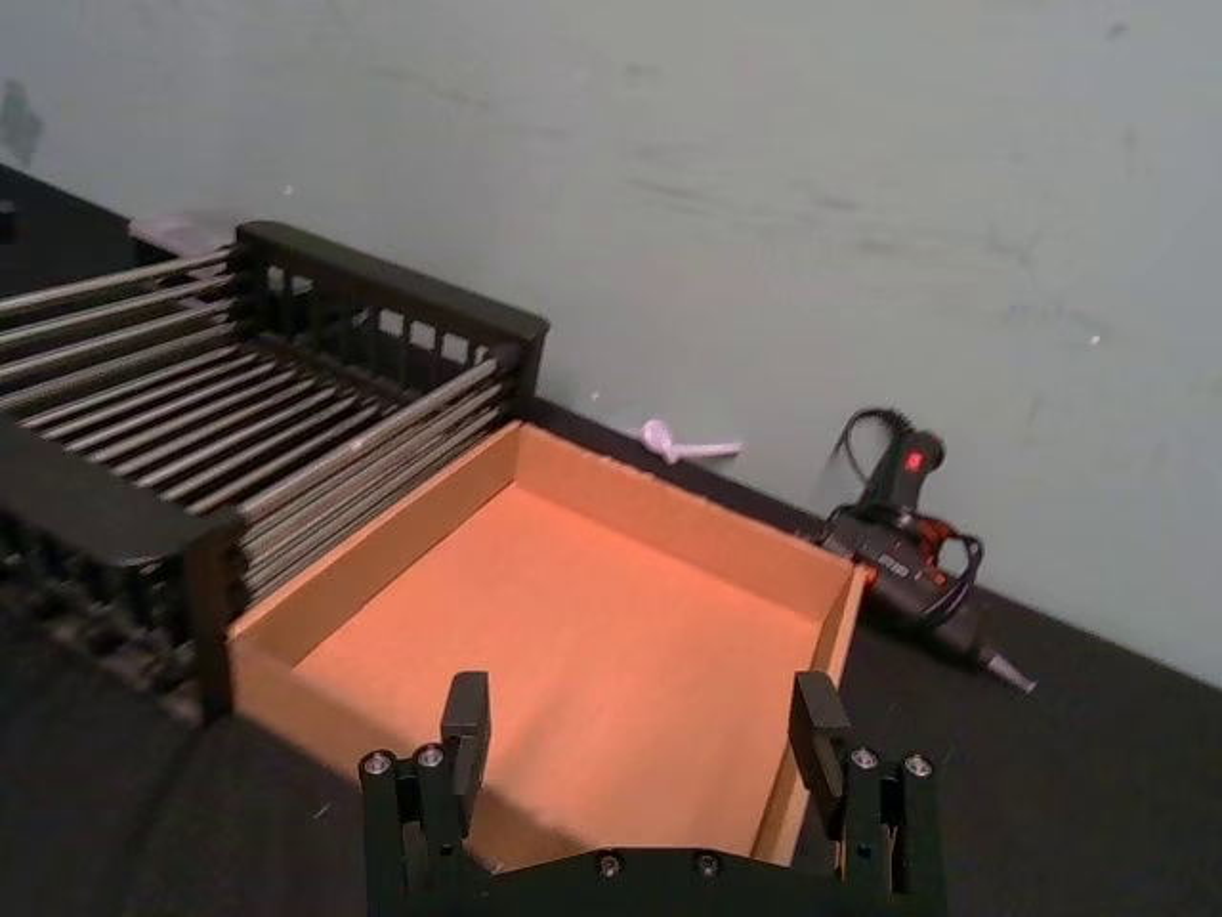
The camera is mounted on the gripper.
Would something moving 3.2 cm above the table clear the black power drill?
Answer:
no
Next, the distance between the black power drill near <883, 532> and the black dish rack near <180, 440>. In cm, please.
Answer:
36.8
